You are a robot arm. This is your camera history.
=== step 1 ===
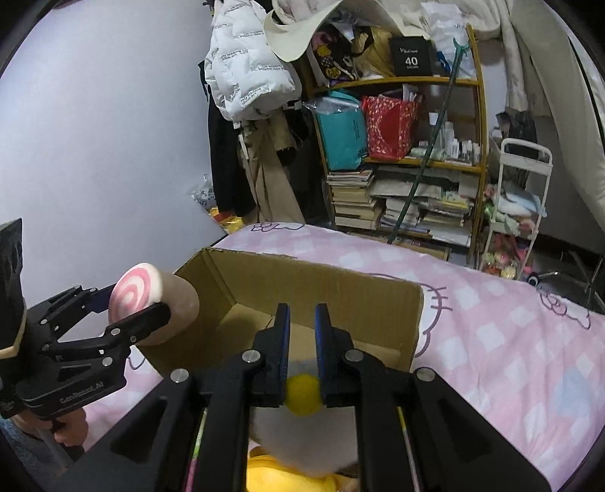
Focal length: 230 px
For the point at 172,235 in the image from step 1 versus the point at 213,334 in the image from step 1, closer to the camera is the point at 213,334 in the image from step 1.
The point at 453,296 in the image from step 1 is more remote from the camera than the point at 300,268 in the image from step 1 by 54 millimetres.
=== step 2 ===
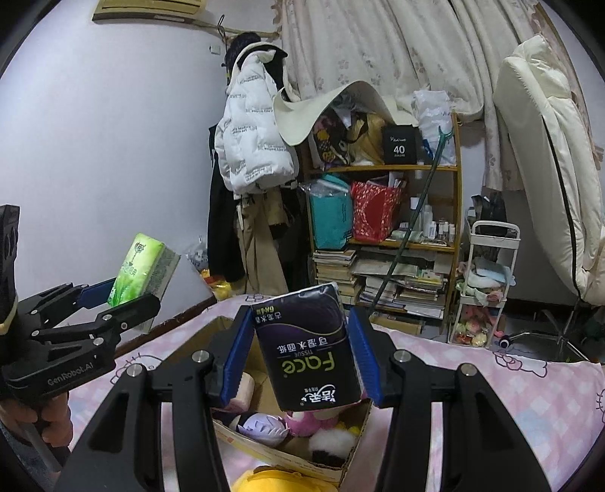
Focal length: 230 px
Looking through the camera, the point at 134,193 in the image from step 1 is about 888 millimetres away.
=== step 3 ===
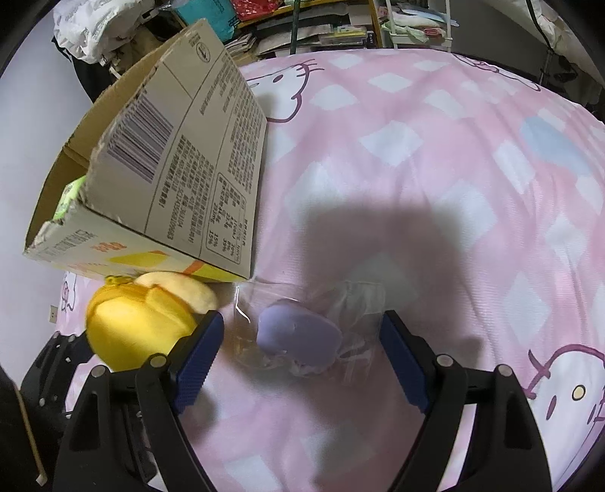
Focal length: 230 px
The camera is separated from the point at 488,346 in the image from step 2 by 666 millimetres.
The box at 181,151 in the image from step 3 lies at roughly 82 millimetres from the camera.
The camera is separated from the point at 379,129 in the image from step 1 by 761 millimetres.
